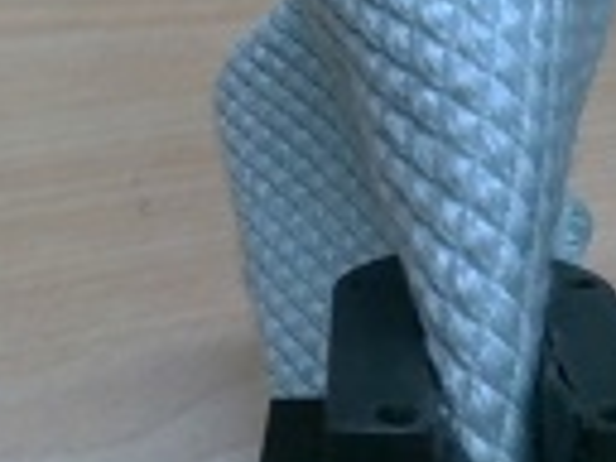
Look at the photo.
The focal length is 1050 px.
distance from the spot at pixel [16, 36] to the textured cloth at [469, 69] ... 15.1 centimeters
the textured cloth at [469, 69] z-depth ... 8.9 centimeters
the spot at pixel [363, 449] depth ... 7.6 centimeters
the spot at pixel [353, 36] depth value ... 9.1 centimeters
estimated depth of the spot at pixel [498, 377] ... 8.5 centimeters
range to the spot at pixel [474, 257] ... 8.7 centimeters
